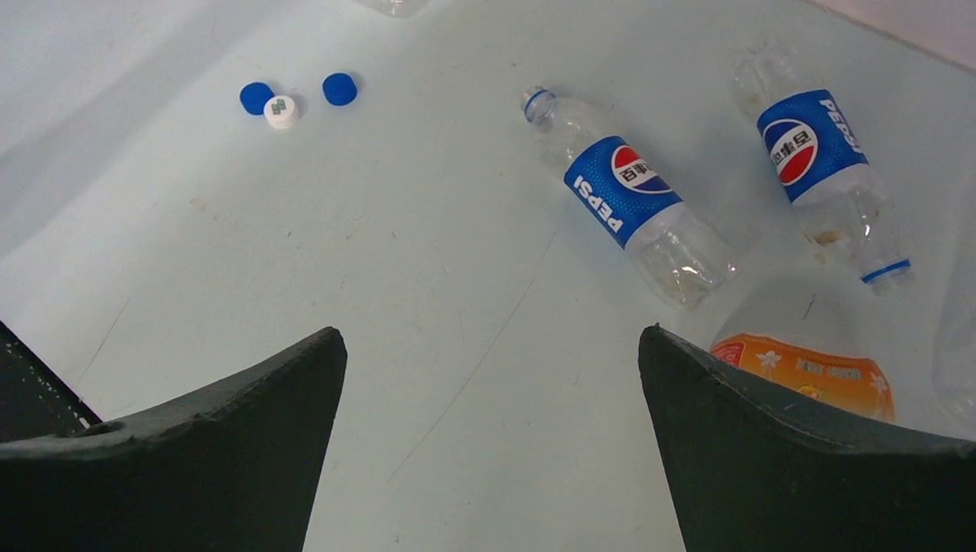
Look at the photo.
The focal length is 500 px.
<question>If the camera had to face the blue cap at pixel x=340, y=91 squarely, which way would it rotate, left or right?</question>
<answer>Left.</answer>
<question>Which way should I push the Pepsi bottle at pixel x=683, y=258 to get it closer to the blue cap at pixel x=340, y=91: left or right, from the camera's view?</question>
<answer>Left.</answer>
